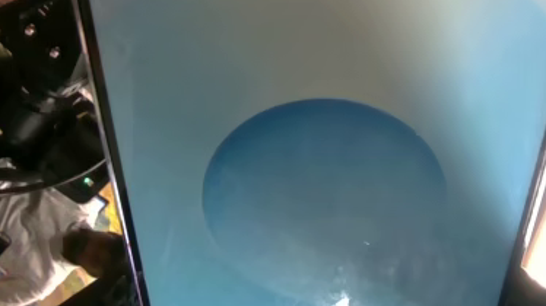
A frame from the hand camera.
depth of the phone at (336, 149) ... 7.4 centimetres
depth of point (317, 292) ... 9.0 centimetres
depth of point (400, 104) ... 6.9 centimetres
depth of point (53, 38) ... 33.3 centimetres
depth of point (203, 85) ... 7.2 centimetres
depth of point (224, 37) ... 6.8 centimetres
